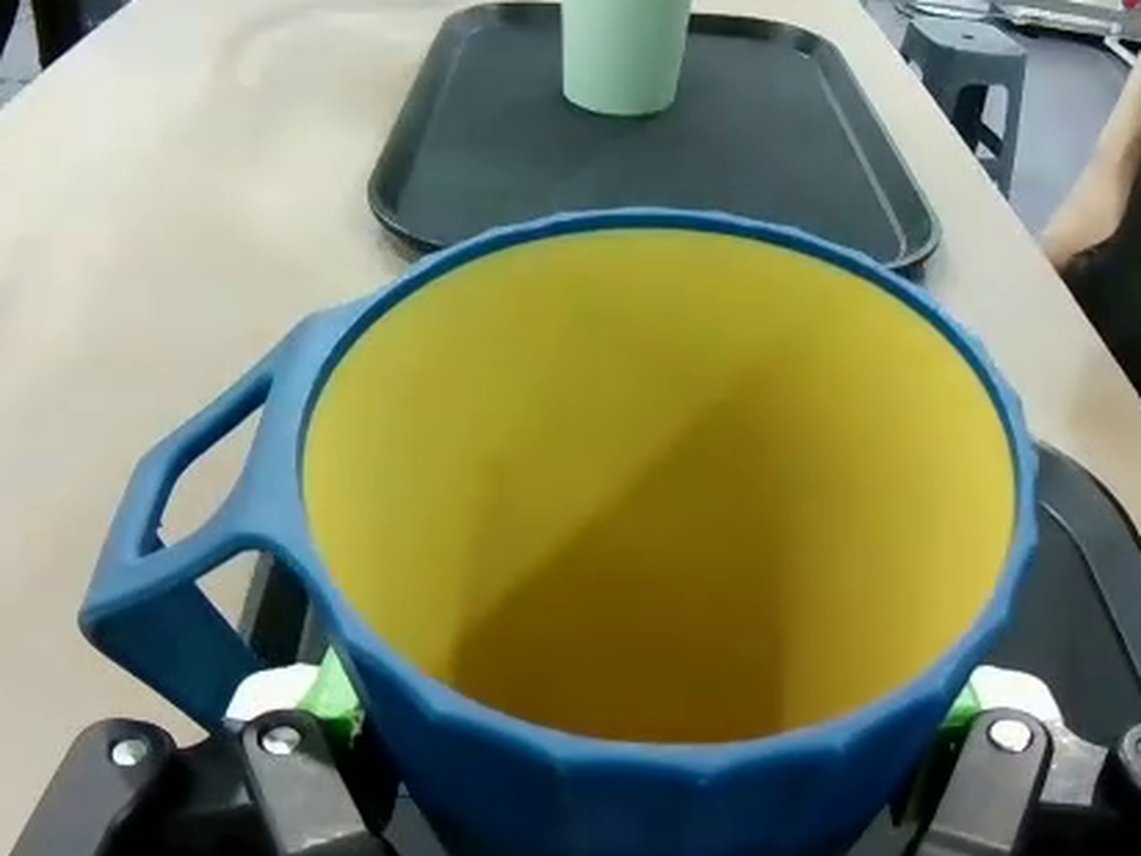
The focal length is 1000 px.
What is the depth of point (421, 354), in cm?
11.7
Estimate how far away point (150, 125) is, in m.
0.517
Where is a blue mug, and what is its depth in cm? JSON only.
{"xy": [645, 501], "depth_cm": 14.4}
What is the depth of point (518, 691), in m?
0.155
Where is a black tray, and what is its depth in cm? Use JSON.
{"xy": [772, 139], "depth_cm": 54.9}
